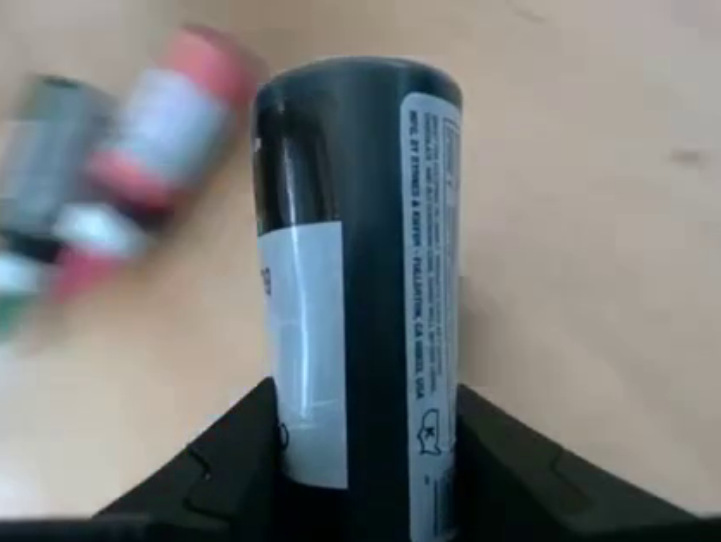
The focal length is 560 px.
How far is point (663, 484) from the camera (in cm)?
15.3
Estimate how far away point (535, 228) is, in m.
0.18
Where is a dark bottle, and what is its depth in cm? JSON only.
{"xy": [356, 114], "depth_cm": 7.3}
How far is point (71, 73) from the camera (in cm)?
28.9
